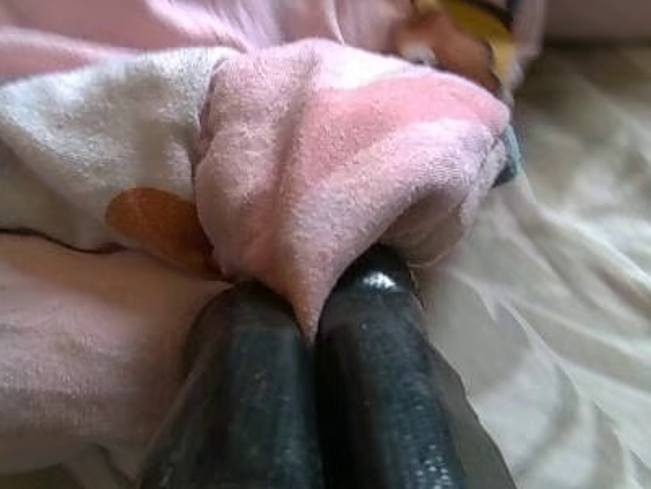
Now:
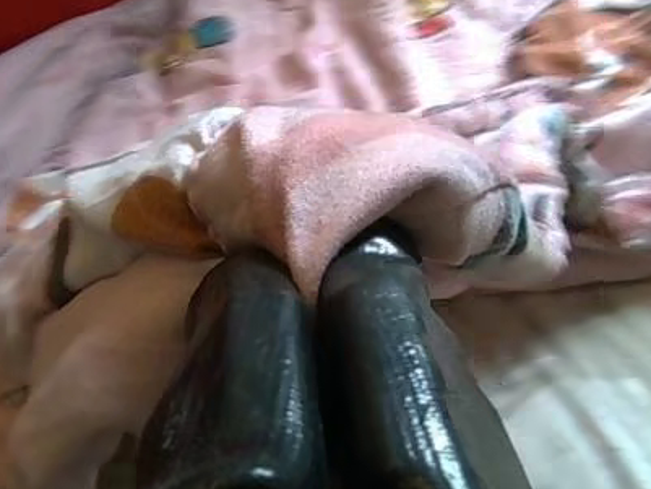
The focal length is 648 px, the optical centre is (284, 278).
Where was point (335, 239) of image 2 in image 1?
moved
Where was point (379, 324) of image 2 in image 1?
on the gripper
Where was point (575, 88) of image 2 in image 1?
out of view
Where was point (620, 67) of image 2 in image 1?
out of view
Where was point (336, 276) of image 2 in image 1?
on the gripper
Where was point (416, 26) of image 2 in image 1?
out of view
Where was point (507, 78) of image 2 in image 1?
out of view
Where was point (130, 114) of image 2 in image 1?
out of view
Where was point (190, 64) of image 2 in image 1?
out of view
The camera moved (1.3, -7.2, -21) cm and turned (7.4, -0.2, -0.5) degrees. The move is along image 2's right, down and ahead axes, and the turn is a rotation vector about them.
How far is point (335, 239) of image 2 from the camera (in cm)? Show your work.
Match in image 1: it moved, so can't triangulate
Depth ≈ 7.8 cm
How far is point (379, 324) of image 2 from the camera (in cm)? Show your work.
Match in image 1: it moves with the camera, so can't triangulate
Depth ≈ 6.4 cm
